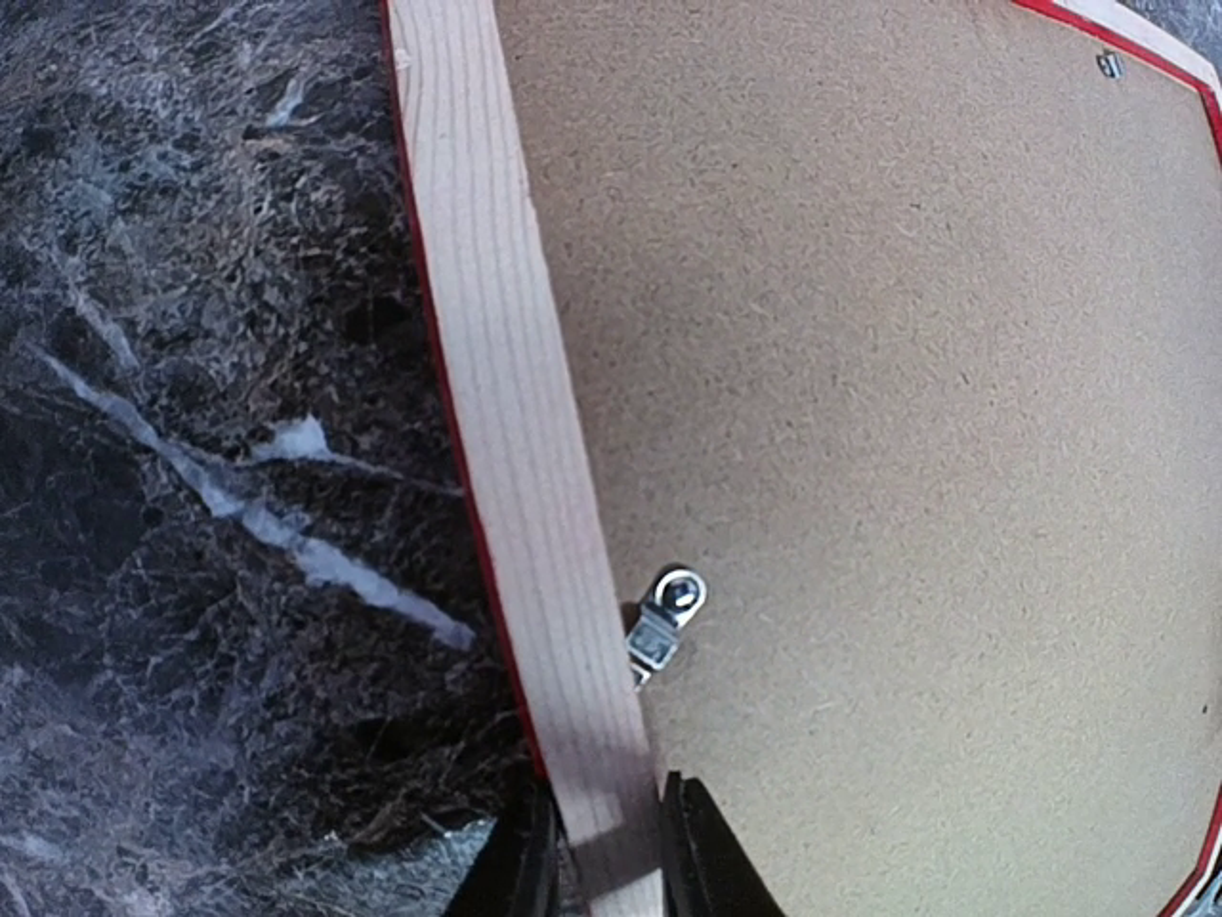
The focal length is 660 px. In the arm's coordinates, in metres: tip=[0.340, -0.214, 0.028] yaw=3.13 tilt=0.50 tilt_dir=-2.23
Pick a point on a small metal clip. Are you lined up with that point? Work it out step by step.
Small metal clip: at (676, 597)
Where the gripper would land: (592, 782)
Error right in the image: about 0.013 m
Error up in the image: about 0.033 m
Image right, in the arm's axes = (cos(yaw), sin(yaw)) = (cos(3.13), sin(3.13)) = (-1.000, 0.012)
Image up, in the arm's axes = (-sin(yaw), cos(yaw)) = (-0.012, -1.000)
Move = error right * image right + error up * image up = 0.013 * (-1.000, 0.012) + 0.033 * (-0.012, -1.000) = (-0.013, -0.033) m
Target = tip + move = (0.340, -0.214) + (-0.013, -0.033) = (0.327, -0.247) m
Distance to move = sqrt((-0.013)^2 + (-0.033)^2) = 0.035 m
Lined up (within 0.02 m)? 0.035 >= 0.02, so no
